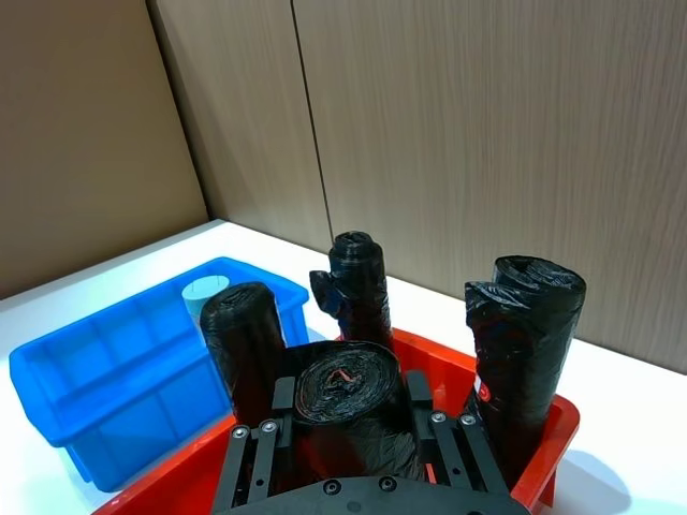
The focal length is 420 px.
Operator: From the camera's point of view, which is nearer: the spot at (x=393, y=214) or the spot at (x=222, y=175)? Reply in plain English.
Robot: The nearer to the camera, of the spot at (x=393, y=214) and the spot at (x=222, y=175), is the spot at (x=393, y=214).
Operator: From the camera's point of view, which is nearer: the spot at (x=326, y=378) or the spot at (x=441, y=236)? Reply in plain English.
Robot: The nearer to the camera, of the spot at (x=326, y=378) and the spot at (x=441, y=236), is the spot at (x=326, y=378).
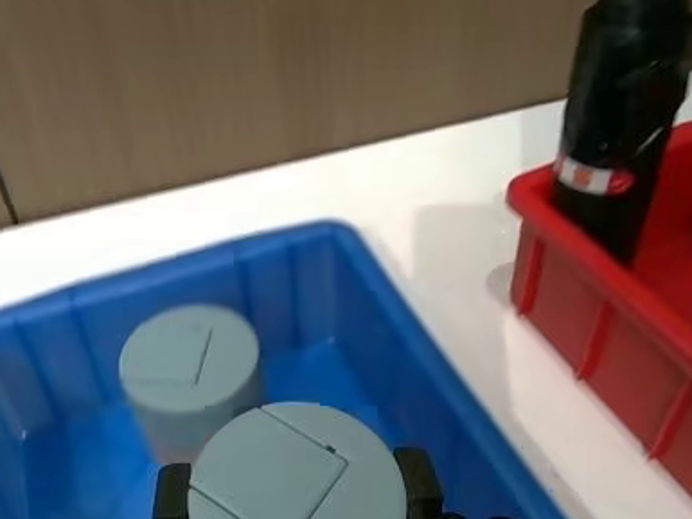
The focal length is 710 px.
Operator: From the camera's point of view, which is nearer: the cotton swabs seen at (x=290, y=507) or the spot at (x=171, y=108)? Reply in plain English.
Robot: The nearer to the camera, of the cotton swabs seen at (x=290, y=507) and the spot at (x=171, y=108), is the cotton swabs seen at (x=290, y=507).
Operator: From the camera's point of view, which is nearer: the spot at (x=263, y=510) or the spot at (x=532, y=29)? Reply in plain English.
Robot: The nearer to the camera, of the spot at (x=263, y=510) and the spot at (x=532, y=29), is the spot at (x=263, y=510).
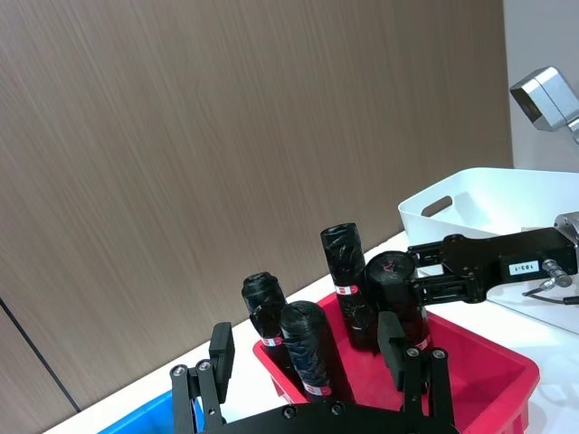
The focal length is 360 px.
Operator: From the camera's point of view, which is nearer: the spot at (x=13, y=329) or the black roll seen at (x=308, y=358)? Reply in plain English.
Robot: The nearer to the camera, of the spot at (x=13, y=329) and the black roll seen at (x=308, y=358), is the black roll seen at (x=308, y=358).
Operator: From the camera's point of view, which is nearer: the spot at (x=336, y=96) or the spot at (x=23, y=140)? Reply in plain English.
Robot: The nearer to the camera, of the spot at (x=336, y=96) and the spot at (x=23, y=140), is the spot at (x=23, y=140).
